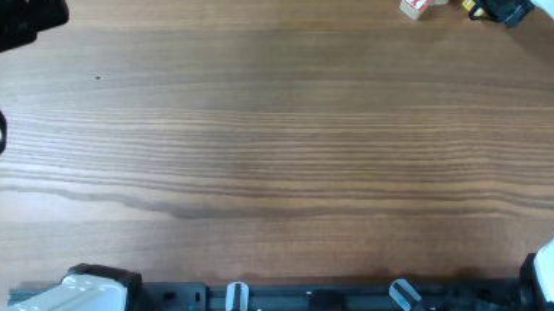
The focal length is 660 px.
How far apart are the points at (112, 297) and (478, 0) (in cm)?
54.9
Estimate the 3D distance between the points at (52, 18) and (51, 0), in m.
0.013
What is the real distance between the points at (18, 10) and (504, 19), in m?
0.596
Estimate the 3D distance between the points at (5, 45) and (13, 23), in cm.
1.6
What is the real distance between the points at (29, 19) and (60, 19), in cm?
2.8
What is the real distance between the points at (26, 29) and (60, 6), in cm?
3.0
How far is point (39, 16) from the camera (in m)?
0.444
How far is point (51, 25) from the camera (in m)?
0.449
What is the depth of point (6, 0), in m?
0.413
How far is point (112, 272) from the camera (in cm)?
70.3
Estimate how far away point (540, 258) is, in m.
0.678
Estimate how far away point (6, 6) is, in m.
0.414
